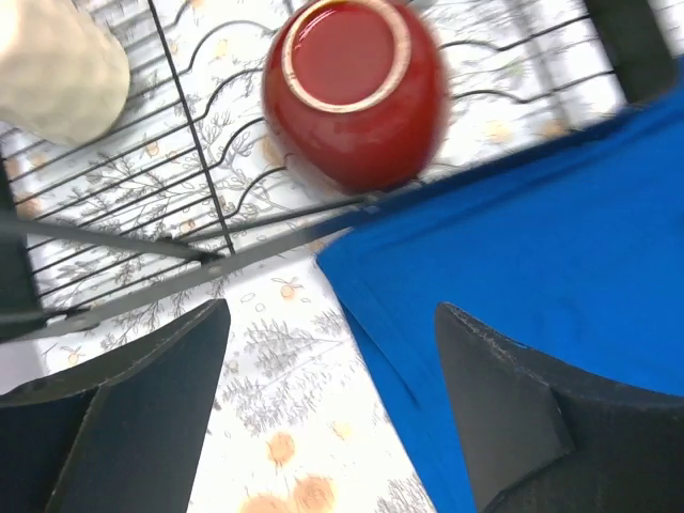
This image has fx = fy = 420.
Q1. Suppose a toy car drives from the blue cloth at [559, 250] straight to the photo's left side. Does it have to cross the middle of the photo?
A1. Yes

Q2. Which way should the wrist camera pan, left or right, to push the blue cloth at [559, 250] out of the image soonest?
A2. Left

